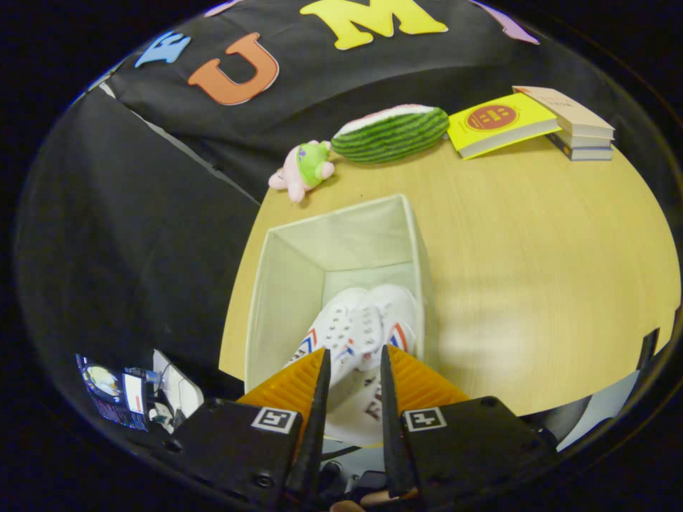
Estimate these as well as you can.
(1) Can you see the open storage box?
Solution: yes
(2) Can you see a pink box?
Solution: no
